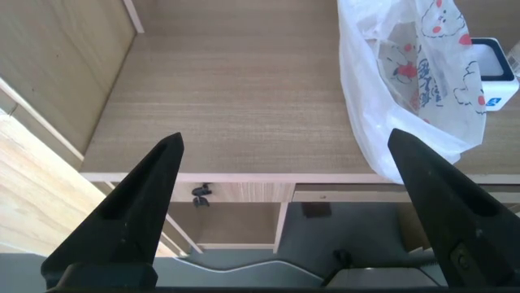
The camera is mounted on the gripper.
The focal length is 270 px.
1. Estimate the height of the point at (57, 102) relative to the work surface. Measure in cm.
7.4
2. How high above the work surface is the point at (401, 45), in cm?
2.1
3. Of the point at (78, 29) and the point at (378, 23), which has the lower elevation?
point at (378, 23)
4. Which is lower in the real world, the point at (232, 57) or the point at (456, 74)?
point at (232, 57)
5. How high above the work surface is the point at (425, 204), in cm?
24.7
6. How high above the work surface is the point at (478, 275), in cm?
26.0
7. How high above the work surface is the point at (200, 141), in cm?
0.0
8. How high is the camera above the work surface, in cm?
34.0
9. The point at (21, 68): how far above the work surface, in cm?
13.5
